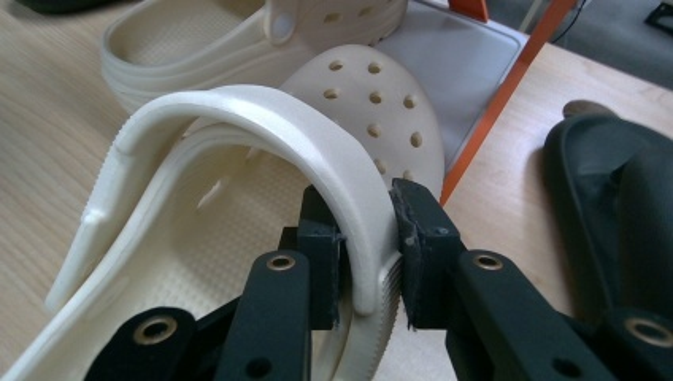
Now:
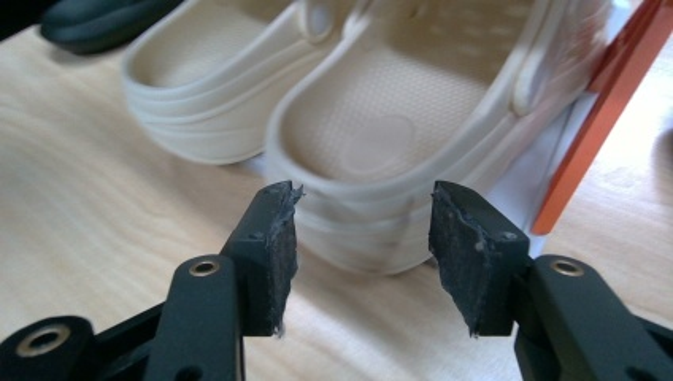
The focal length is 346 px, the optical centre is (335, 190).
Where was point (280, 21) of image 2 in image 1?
[247, 22]
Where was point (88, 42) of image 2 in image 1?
[52, 1]
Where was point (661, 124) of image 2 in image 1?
[534, 141]
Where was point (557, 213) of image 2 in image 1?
[444, 198]
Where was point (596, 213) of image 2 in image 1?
[477, 202]
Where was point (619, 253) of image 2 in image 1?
[487, 231]
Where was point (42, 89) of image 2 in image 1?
out of view
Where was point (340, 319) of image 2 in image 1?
hidden
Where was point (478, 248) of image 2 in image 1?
on the gripper
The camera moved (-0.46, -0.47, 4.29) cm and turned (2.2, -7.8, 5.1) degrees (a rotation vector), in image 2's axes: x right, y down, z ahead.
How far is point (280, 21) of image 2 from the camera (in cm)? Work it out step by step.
Match in image 1: (247, 22)
Lens distortion: small
Without the rotation = (247, 22) rotated by (-2.2, 7.8, -5.1) degrees = (284, 48)
Shift in y = 48 - 21 = 27 px
Pixels from centre = 48 - 190 = -142 px
Depth = (focal length * move down - pixels from centre * move ahead) / shift = (346 * (-0.47) - (-142) * 4.29) / 27 = (-162.62 - (-609.18)) / 27 = 446.56 / 27 = 16.5 cm
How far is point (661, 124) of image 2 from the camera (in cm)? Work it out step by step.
Match in image 1: (534, 141)
Lens distortion: small
Without the rotation = (534, 141) rotated by (-2.2, 7.8, -5.1) degrees = (596, 129)
Shift in x = 596 - 661 = -65 px
Pixels from centre = 596 - 335 = 261 px
Depth = (focal length * move right - pixels from centre * move ahead) / shift = (346 * (-0.46) - 261 * 4.29) / (-65) = (-159.16 - 1119.69) / (-65) = -1278.85 / (-65) = 19.7 cm
